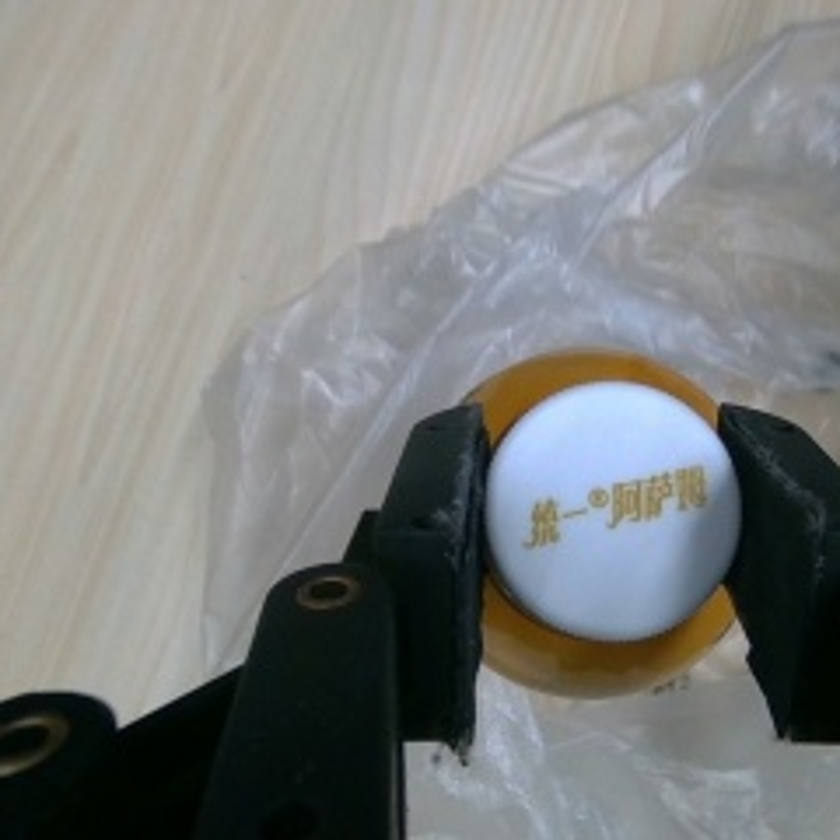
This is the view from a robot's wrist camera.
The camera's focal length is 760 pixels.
[INFO] true width of the white cap at <614, 498>: 0.029 meters
